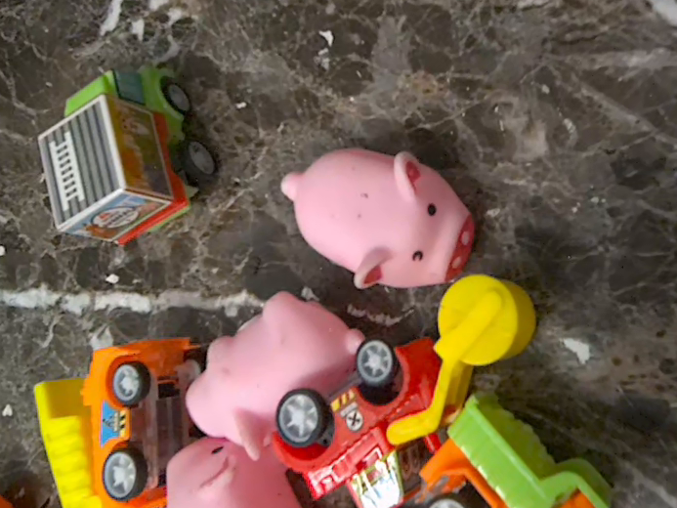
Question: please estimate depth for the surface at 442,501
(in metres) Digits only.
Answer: 0.148

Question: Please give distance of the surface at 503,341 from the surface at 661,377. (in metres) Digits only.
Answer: 0.043

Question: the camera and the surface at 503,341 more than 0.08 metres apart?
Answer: Yes.

